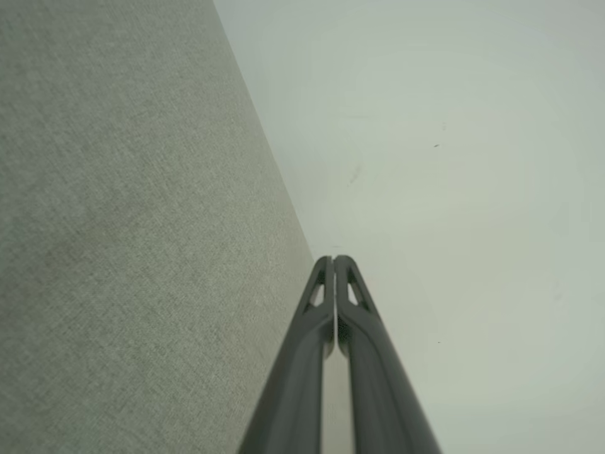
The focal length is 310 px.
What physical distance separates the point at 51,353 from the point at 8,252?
3.8 cm

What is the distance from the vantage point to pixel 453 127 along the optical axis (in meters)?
0.52

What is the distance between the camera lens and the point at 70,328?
4.80 inches

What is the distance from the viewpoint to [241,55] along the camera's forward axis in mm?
522

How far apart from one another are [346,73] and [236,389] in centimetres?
48.7

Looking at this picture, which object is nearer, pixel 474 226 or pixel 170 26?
pixel 170 26

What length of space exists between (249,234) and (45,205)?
5.72 inches

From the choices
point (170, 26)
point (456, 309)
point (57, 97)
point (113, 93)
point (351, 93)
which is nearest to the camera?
point (57, 97)

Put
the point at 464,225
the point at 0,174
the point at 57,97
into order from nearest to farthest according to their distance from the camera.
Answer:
the point at 0,174 → the point at 57,97 → the point at 464,225

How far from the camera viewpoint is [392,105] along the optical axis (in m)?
0.52

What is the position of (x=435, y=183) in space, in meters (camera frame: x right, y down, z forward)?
(0.254, -0.084, 0.579)

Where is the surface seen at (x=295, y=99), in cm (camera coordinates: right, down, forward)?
(-1.3, -22.6, 54.6)

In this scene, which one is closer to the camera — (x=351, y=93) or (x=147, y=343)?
(x=147, y=343)

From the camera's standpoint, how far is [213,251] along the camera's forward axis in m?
0.21

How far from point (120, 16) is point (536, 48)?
535 millimetres

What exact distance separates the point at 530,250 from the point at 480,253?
0.10 meters

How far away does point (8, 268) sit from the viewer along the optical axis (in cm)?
10.6

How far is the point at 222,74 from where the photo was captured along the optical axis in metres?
0.27

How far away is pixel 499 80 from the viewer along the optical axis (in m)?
0.46

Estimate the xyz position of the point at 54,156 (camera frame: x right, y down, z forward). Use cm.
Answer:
(-9.7, -2.8, 12.5)

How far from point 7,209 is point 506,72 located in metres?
0.59

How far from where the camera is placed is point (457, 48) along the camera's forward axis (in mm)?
457

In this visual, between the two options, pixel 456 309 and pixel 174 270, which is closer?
pixel 174 270
